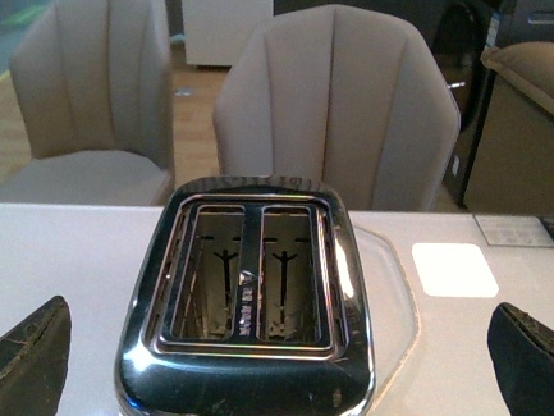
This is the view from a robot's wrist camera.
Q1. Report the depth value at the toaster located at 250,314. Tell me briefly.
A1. Looks like 12.6 in.

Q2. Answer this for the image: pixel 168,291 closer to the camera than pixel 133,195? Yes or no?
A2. yes

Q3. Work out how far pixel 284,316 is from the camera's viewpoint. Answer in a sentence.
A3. It's 18.8 in away.

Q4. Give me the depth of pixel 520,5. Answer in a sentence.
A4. It's roughly 68.9 in from the lens.

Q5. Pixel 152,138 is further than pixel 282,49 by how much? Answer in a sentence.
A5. The gap is 14.9 in.

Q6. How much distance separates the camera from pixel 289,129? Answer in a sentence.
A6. I'd estimate 44.3 in.

